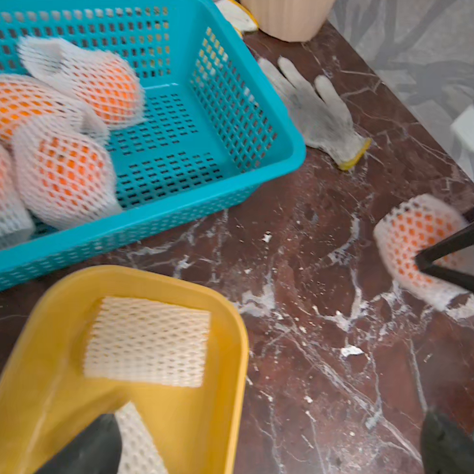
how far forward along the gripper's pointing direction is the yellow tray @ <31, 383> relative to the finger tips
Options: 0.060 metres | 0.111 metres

0.111 metres

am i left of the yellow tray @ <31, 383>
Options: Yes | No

No

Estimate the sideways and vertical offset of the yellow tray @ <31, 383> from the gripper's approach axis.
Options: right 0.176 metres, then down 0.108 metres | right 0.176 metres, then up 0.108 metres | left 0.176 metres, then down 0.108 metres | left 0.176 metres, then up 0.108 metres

left 0.176 metres, then down 0.108 metres

